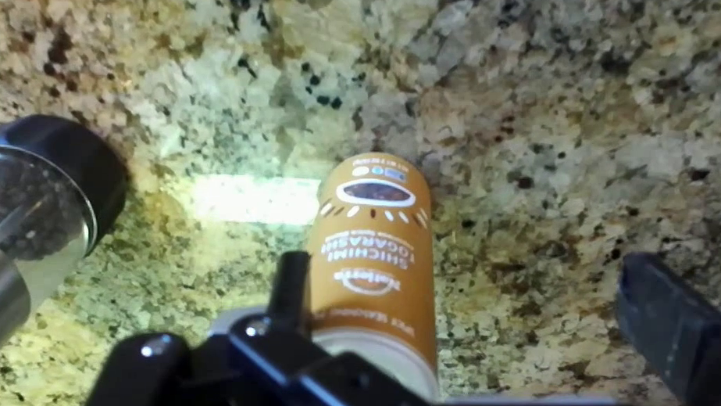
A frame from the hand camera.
**What's the depth to pixel x=66, y=120?
(A) 24.2cm
(B) 40.3cm
(C) 111.7cm
(D) 67.0cm**
A

**So how far is the granite desk at pixel x=560, y=100 from pixel x=290, y=123?
(A) 5.2cm
(B) 10.9cm**
B

**Pixel x=452, y=58 nearer to the lens than pixel x=190, y=217?
(A) Yes
(B) No**
A

**Of pixel x=643, y=23 and pixel x=290, y=123, which has the smaller depth?
(A) pixel x=290, y=123
(B) pixel x=643, y=23**
B

**Tell me the distance between pixel x=452, y=58 and pixel x=190, y=217.
(A) 14.0cm
(B) 1.8cm
(C) 3.6cm
(D) 7.1cm**
A

**From this vantage point, how far off is the granite desk at pixel x=560, y=100?
(A) 22.7cm
(B) 50.4cm
(C) 33.8cm
(D) 75.2cm**
A

**depth of pixel x=323, y=16
(A) 21.8cm
(B) 4.8cm
(C) 10.3cm**
A

**From this vantage point, how far off is pixel x=117, y=213?
(A) 17.1cm
(B) 25.4cm**
B

